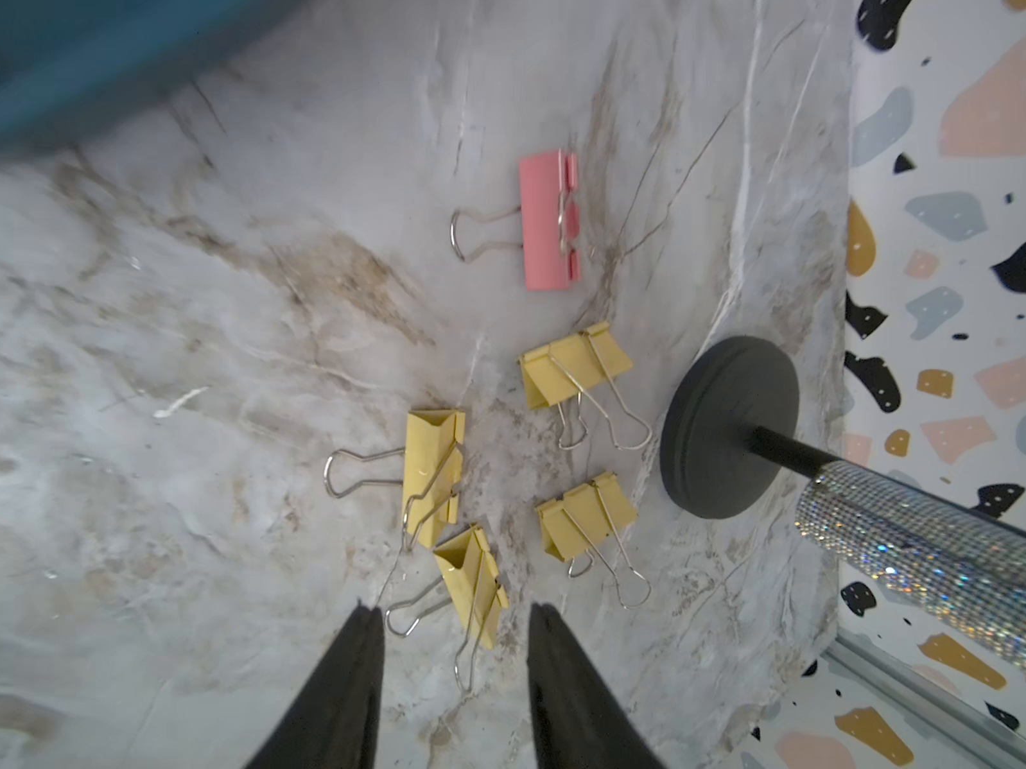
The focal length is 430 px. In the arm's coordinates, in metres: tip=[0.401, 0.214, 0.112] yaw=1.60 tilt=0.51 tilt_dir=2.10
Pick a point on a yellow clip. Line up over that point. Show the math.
Yellow clip: pixel (471, 585)
Going straight down, the gripper lands at: (355, 460)
Gap right in the picture: about 0.047 m
Gap up in the picture: about -0.060 m
Picture right, in the arm's axes = (cos(yaw), sin(yaw)) = (cos(1.60), sin(1.60)) = (-0.029, 1.000)
Picture up, in the arm's axes = (-sin(yaw), cos(yaw)) = (-1.000, -0.029)
Move = gap right * picture right + gap up * picture up = 0.047 * (-0.029, 1.000) + (-0.060) * (-1.000, -0.029) = (0.059, 0.049) m
New position = tip + move = (0.401, 0.214) + (0.059, 0.049) = (0.460, 0.263) m
Distance to move = sqrt(0.059^2 + 0.049^2) = 0.077 m
Lined up before the move (within 0.02 m)? 0.077 >= 0.02, so no
